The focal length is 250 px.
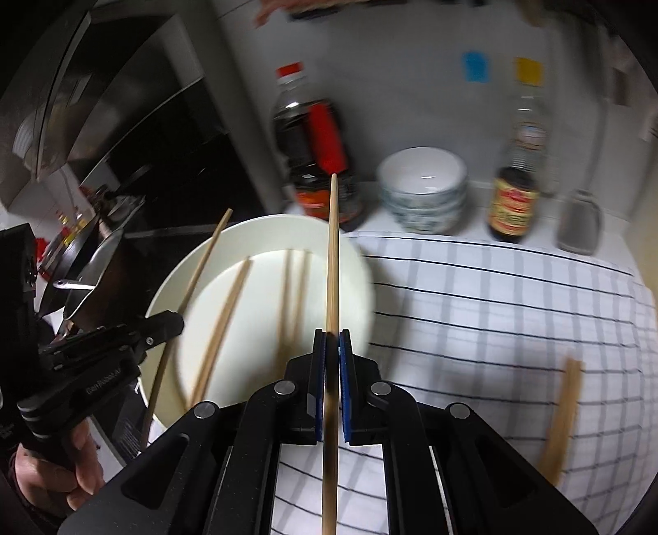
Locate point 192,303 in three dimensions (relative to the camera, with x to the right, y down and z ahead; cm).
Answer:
(-20.9, 3.3, 34.5)

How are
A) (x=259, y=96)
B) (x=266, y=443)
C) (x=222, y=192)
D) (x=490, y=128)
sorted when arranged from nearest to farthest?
(x=266, y=443) → (x=490, y=128) → (x=259, y=96) → (x=222, y=192)

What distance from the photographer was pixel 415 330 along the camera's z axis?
0.877 feet

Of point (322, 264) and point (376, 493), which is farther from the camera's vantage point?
point (322, 264)

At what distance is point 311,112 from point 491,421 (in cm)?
38.8

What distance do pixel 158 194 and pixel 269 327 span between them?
1.530ft

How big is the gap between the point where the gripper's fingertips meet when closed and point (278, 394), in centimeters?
5.6

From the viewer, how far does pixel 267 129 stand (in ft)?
1.258

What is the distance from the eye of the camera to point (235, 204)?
0.439 meters

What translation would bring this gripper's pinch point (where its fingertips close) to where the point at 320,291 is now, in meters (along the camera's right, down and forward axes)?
(-0.013, -0.024, 0.172)

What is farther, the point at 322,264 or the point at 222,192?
the point at 222,192

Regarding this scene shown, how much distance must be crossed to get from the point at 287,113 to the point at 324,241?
172 millimetres

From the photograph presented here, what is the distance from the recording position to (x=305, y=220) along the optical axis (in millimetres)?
304

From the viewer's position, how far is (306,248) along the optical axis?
0.340m

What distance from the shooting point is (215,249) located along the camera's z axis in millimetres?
344

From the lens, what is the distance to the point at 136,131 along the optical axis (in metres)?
0.331

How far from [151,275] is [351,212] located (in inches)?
14.64

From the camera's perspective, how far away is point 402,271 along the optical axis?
0.311 m

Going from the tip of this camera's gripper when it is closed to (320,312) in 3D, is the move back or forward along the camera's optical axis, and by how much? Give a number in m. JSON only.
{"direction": "forward", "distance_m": 0.155}

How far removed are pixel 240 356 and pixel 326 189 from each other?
23.9 centimetres

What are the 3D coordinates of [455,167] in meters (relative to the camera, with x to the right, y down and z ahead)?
(0.159, -0.144, 0.271)

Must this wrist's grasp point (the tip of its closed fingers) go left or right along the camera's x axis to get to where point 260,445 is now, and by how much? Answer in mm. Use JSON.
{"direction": "left", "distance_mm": 20}

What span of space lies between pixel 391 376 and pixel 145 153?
59.7cm

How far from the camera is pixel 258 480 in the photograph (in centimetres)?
4.4

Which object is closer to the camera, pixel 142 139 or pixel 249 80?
pixel 249 80

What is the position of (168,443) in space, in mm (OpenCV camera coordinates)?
(-47, 47, 51)

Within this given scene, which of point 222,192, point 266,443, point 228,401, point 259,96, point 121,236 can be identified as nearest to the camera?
point 266,443
